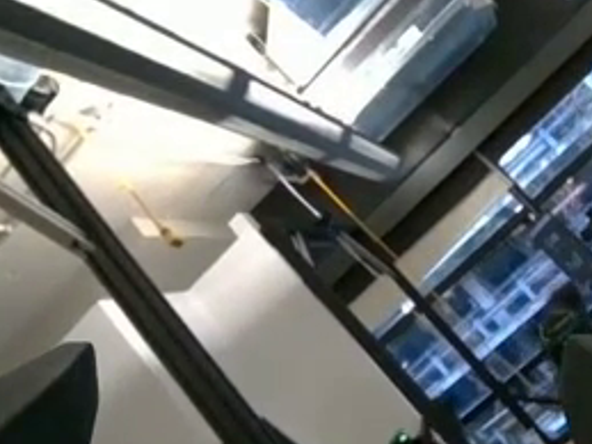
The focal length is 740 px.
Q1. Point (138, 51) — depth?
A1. 1.86 metres

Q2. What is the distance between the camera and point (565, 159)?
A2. 4.56 metres

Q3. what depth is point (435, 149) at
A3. 4.92 metres

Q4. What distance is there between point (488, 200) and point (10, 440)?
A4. 4.87 metres

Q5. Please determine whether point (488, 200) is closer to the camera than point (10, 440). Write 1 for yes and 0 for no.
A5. 0

